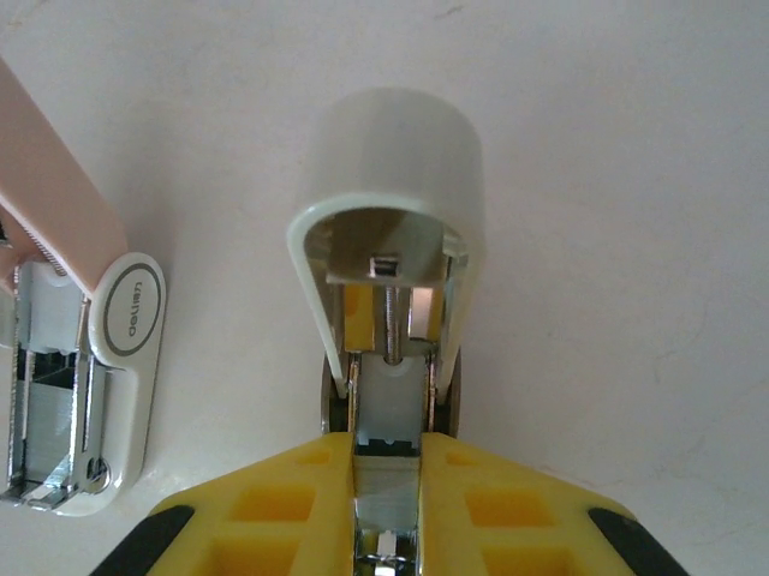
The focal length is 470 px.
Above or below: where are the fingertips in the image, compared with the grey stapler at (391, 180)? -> below
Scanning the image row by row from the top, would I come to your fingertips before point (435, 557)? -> yes
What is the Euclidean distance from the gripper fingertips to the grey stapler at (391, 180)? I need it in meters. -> ~0.063 meters
